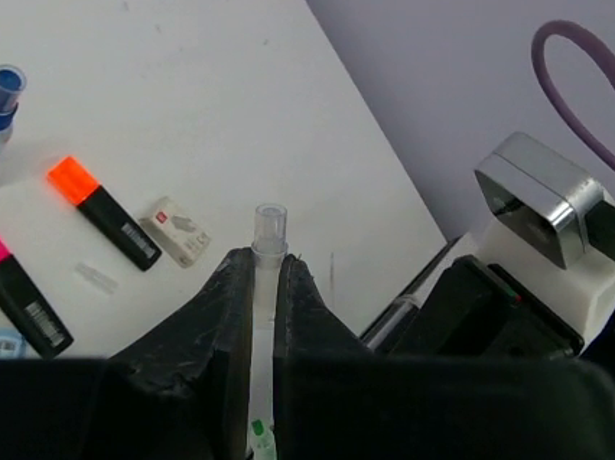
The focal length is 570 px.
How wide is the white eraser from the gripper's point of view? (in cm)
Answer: 3.3 cm.
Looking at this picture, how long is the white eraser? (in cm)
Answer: 5.7 cm.
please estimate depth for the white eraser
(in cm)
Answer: 46.5 cm.
